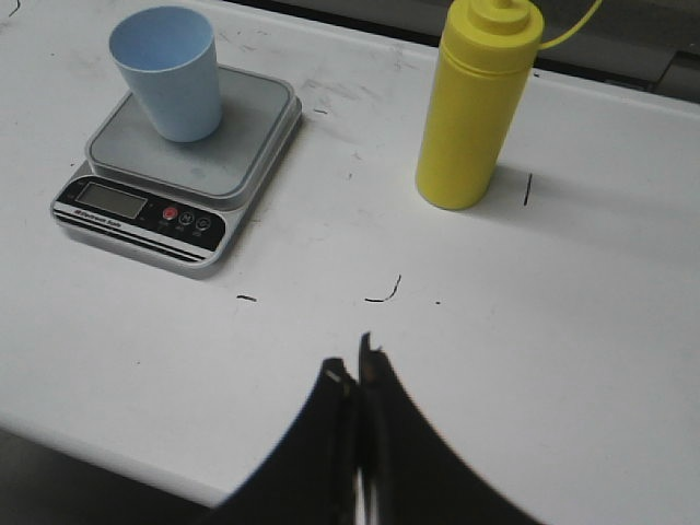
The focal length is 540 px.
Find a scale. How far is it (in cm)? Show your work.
Position in the image: (151, 199)
Opposite edges: (106, 120), (255, 201)
Size in pixels = sqrt((255 - 106)**2 + (201 - 120)**2) = 170 px
Actual size ~ 14.8 cm
Distance = focal length * actual size / size in pixels = 540 * 14.8 / 170 = 47.0 cm
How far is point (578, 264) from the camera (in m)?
0.440
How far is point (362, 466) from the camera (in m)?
0.099
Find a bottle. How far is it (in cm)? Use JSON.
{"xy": [489, 43], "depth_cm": 33.2}
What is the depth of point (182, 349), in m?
0.392
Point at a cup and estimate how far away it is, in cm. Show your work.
Position in the image: (161, 46)
Opposite edges: (132, 93), (214, 52)
Size in pixels = sqrt((214 - 132)**2 + (93 - 52)**2) = 92 px
Actual size ~ 6.9 cm
Distance = focal length * actual size / size in pixels = 540 * 6.9 / 92 = 40.5 cm
